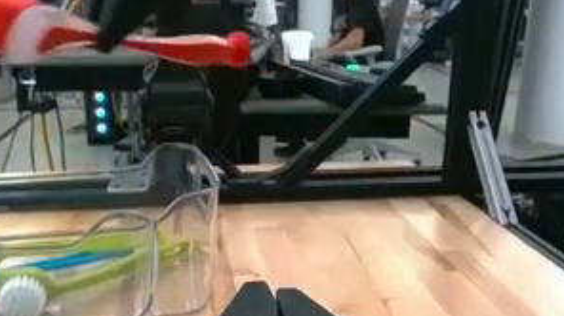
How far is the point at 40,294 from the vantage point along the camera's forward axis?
1.500ft

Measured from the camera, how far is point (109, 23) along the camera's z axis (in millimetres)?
374

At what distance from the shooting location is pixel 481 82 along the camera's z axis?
0.775m

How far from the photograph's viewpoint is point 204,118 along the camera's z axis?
29.35 inches

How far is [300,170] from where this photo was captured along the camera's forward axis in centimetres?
80.5

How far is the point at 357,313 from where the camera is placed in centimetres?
49.7
